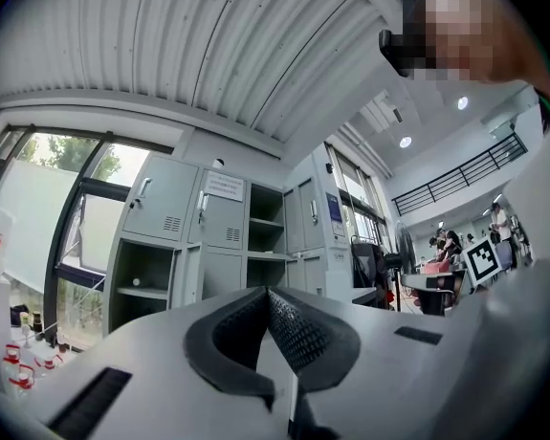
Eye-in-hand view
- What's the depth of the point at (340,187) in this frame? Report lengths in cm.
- The point at (340,187) sits about 327.0 centimeters away.
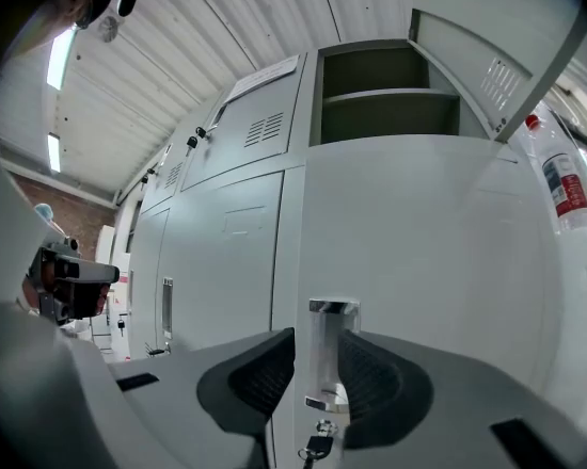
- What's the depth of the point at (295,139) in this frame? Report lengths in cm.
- The point at (295,139) sits about 20.8 centimeters away.
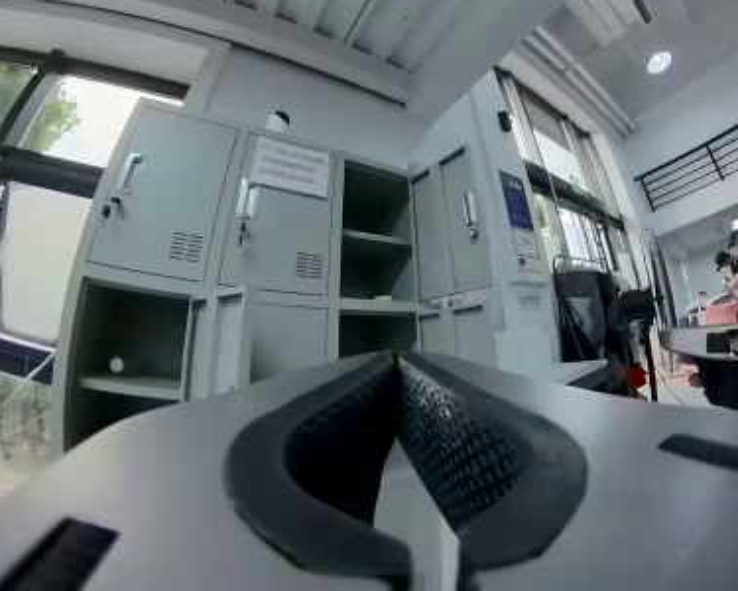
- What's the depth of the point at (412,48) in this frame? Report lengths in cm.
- The point at (412,48) sits about 135.8 centimeters away.
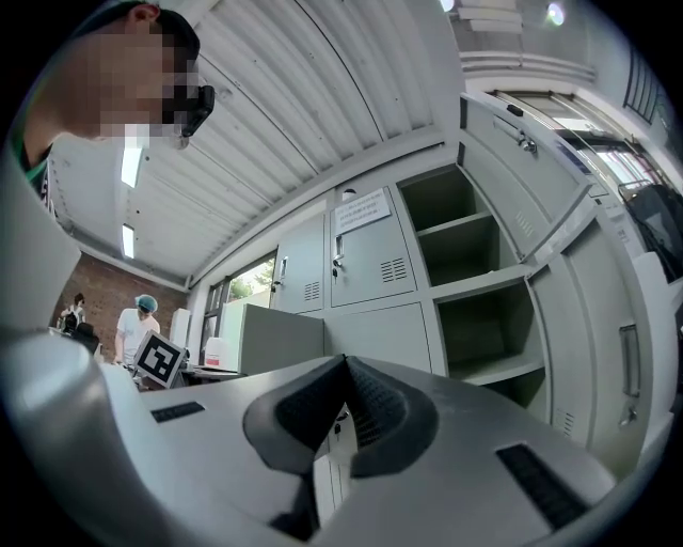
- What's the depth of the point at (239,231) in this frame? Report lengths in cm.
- The point at (239,231) sits about 215.3 centimeters away.
